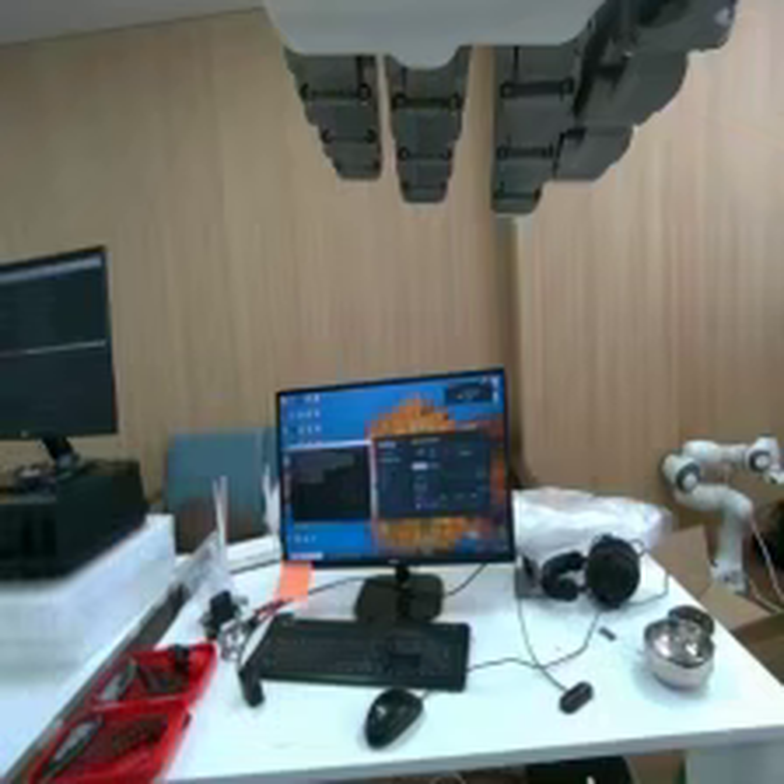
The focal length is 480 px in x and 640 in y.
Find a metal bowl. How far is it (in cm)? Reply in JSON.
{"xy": [680, 649], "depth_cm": 81.4}
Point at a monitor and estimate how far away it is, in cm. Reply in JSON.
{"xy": [397, 470], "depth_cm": 111.5}
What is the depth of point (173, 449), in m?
2.750
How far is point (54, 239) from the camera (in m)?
2.825
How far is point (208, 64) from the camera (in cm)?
272.4
